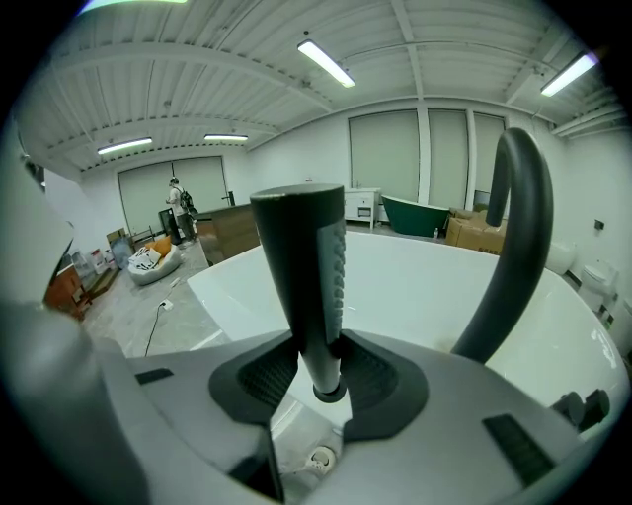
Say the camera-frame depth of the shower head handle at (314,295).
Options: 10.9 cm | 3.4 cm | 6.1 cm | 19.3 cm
6.1 cm
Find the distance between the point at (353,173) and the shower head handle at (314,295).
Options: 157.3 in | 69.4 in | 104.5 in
157.3 in
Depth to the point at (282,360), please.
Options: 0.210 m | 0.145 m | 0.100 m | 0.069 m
0.069 m
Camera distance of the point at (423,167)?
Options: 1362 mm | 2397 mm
2397 mm
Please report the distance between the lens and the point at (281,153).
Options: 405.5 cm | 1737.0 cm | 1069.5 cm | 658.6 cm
405.5 cm
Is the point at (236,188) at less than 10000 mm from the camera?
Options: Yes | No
Yes
